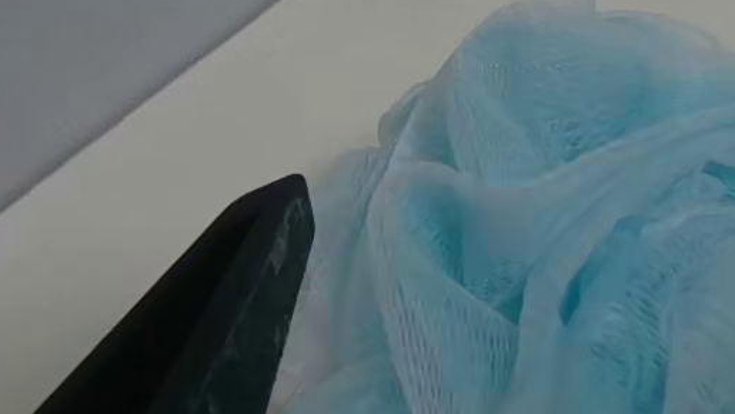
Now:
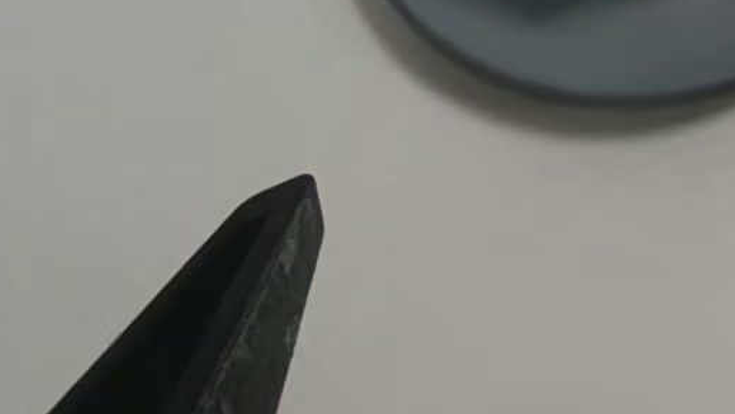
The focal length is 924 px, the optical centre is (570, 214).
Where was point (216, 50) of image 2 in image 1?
out of view
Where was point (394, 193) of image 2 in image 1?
out of view
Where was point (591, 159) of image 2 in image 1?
out of view
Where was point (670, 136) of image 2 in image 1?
out of view
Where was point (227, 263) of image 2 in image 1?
on the gripper
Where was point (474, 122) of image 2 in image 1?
out of view
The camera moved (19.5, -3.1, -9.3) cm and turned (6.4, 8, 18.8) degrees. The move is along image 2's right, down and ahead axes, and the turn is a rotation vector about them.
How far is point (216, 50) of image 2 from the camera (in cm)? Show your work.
In image 1: out of view, so can't triangulate
Depth by eye ≈ 38.4 cm
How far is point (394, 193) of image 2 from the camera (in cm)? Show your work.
In image 1: out of view, so can't triangulate
Depth by eye ≈ 35.5 cm
